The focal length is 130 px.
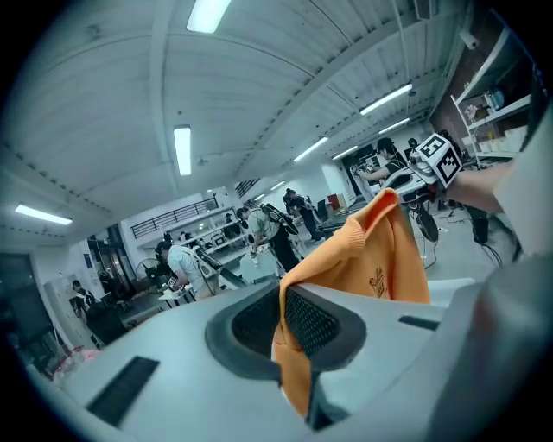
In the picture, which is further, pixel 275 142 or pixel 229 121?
pixel 275 142

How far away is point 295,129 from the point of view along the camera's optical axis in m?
2.66

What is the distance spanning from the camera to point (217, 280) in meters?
1.45

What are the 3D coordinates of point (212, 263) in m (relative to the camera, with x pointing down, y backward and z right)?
(0.588, -1.524, -0.851)

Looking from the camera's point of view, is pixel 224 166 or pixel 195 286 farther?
pixel 224 166

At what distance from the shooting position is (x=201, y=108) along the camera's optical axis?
121.2 centimetres

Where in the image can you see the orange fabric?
(281, 346)

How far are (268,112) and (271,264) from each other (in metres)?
2.68

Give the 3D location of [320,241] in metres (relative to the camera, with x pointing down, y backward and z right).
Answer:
(0.644, -3.509, 1.169)

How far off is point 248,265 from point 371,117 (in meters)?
5.27

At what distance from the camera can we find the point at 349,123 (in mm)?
2805

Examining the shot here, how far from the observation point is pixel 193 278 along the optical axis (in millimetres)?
1332

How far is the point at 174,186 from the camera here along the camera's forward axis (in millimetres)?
2459

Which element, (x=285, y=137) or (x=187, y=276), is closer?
(x=187, y=276)

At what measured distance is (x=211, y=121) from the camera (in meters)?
1.51

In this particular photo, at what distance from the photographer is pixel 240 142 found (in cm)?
243.4

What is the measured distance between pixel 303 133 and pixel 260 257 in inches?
124.36

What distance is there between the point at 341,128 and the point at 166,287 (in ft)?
17.22
